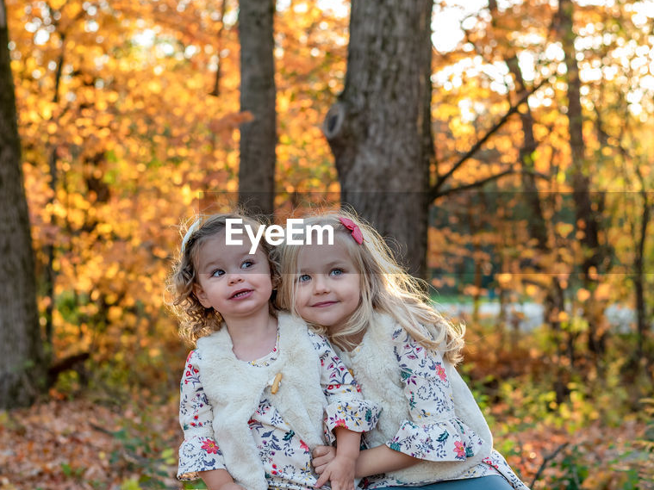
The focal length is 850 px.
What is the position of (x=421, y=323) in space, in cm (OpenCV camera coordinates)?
(32, 26, 284)

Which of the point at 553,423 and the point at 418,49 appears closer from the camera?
the point at 418,49

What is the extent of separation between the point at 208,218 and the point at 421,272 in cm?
280

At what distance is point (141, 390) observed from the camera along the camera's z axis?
892 centimetres

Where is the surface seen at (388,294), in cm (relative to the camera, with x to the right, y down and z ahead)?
(21, 17, 286)

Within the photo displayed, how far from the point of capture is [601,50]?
724 centimetres

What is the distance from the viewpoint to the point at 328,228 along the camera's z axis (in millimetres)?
2826

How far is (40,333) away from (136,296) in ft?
4.79

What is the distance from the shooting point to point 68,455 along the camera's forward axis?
6173mm

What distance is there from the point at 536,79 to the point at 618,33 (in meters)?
0.82

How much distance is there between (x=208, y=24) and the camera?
10.2 metres

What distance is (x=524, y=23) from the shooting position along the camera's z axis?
7398 mm

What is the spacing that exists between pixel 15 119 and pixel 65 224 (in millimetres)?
2458

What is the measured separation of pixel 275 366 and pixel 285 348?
0.07 m

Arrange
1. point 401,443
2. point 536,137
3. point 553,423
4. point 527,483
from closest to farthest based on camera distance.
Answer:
point 401,443
point 527,483
point 553,423
point 536,137

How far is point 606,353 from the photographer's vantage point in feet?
29.1

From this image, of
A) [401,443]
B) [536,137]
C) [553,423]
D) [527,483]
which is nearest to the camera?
[401,443]

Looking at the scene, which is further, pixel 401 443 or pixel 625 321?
pixel 625 321

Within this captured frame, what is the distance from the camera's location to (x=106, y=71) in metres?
10.3

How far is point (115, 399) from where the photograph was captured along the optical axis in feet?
26.3

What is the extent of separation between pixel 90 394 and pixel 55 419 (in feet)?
3.23

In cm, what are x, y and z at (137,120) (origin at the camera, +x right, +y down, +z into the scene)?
(-224, -148, 1015)
